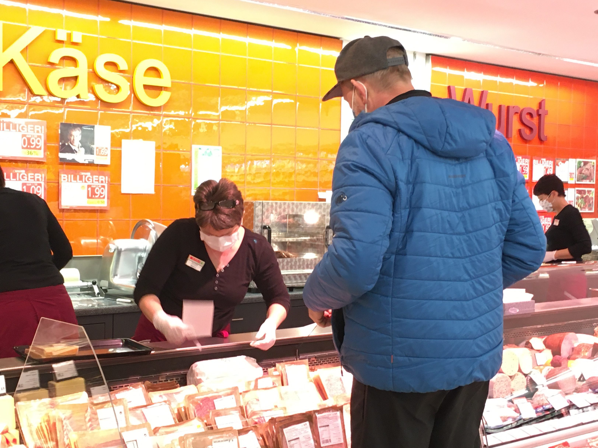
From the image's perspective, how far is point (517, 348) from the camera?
261 centimetres

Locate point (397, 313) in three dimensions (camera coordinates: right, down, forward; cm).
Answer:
(22, 20, 130)

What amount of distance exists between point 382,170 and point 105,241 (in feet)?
12.5

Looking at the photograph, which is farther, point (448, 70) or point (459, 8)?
point (448, 70)

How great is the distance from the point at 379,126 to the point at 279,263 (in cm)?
351

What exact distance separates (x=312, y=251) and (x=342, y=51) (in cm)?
361

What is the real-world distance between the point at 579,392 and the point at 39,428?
2.12 metres

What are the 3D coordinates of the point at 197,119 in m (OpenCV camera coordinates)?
(-0.87, -0.89, 5.03)

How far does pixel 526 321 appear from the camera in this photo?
2756mm

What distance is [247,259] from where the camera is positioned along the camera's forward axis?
2691 mm

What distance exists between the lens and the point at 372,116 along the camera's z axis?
1.35 metres

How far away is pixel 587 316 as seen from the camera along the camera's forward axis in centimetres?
301

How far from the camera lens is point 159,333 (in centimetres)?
257

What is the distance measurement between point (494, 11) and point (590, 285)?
8.38ft

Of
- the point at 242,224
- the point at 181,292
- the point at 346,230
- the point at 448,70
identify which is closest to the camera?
the point at 346,230

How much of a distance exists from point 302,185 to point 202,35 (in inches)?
63.7

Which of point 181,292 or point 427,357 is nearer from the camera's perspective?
point 427,357

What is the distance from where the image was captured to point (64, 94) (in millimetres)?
4402

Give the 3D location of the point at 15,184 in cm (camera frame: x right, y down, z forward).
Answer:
(-207, -29, 430)

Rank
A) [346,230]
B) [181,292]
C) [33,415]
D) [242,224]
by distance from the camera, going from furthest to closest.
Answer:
1. [242,224]
2. [181,292]
3. [33,415]
4. [346,230]

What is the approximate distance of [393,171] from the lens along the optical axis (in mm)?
1293

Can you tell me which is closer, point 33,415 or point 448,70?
point 33,415

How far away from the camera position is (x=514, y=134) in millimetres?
6922
